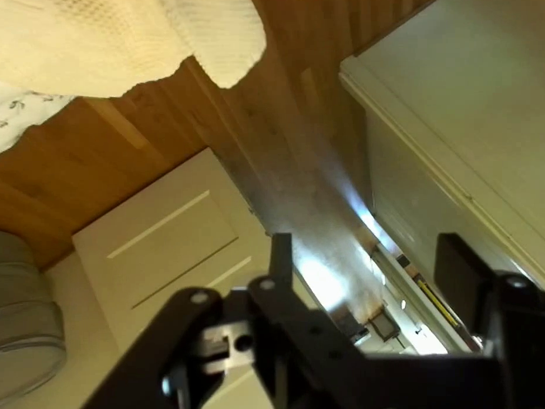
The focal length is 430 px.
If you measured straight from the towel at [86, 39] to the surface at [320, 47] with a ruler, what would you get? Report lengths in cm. Estimated: 149.0 cm.
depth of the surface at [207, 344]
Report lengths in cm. I'd say 11.2 cm.
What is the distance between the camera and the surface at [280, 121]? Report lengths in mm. The surface at [280, 121] sits about 1845 mm away.
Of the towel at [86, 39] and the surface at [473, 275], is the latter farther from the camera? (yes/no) no
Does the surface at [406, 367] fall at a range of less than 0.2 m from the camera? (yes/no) yes
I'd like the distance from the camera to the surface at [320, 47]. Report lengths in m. The camera is 1.654 m from the surface at [320, 47].
